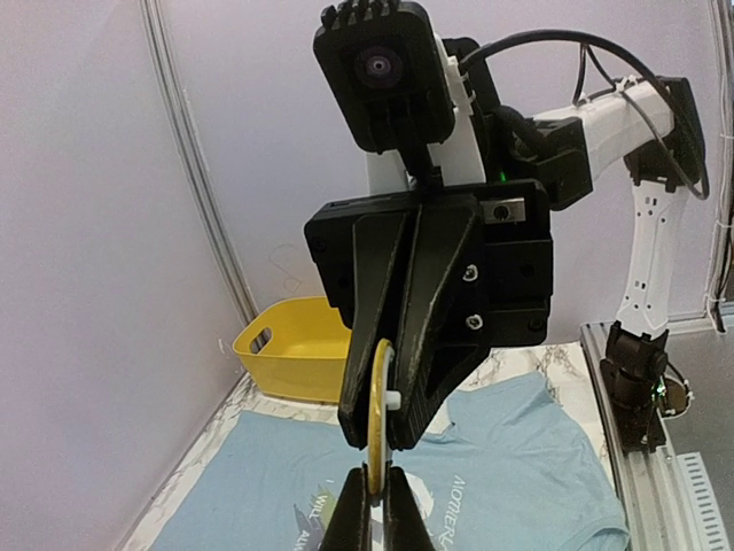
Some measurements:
Looking from the camera, how much further away is the point at <341, 323> than the point at <606, 93>, in cm? Digits only.
55.5
How far back from the lens is the point at <629, 98>, in cm? Digits only.
25.9
What distance is the point at <440, 72> from the camera at, in cm? Digits only.
10.7
How far are the point at <440, 72> and the point at <274, 494> from each other, in cm? Digits only.
58.2
In the actual world, the point at <629, 98> is how far from the point at <341, 323>, in cm? Digits only.
68.8
So how far away from us is the point at <392, 308> in this picture, in cm? Digits only.
11.8
Estimate how far from the lens the point at <274, 494> is. Answer in cm. Digits only.
51.1
